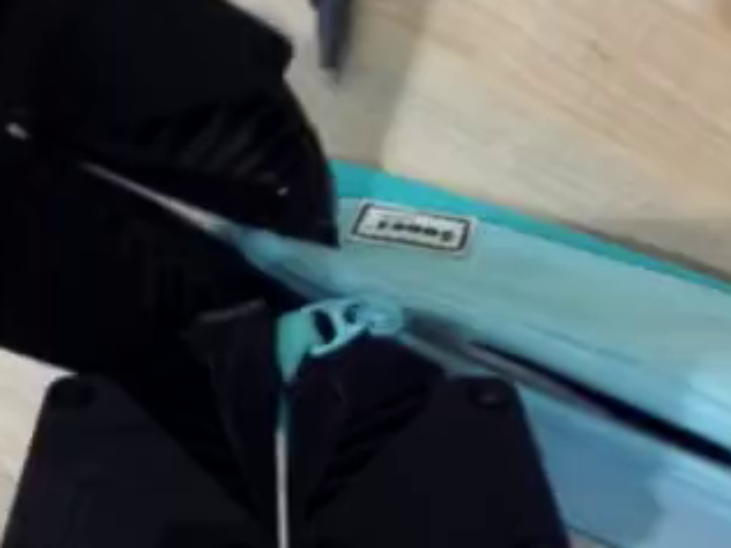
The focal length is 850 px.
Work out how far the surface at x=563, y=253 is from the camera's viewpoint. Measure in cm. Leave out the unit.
24.3

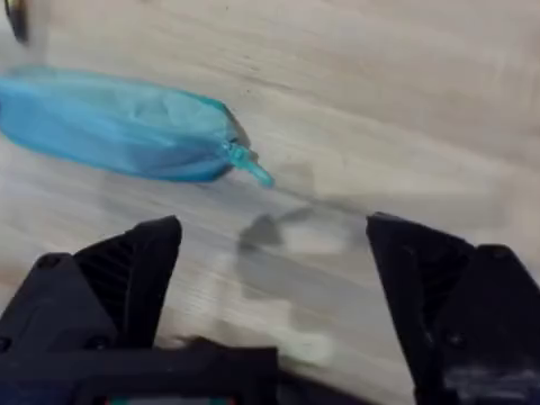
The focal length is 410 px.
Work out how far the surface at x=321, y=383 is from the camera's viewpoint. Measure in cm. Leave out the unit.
38.6

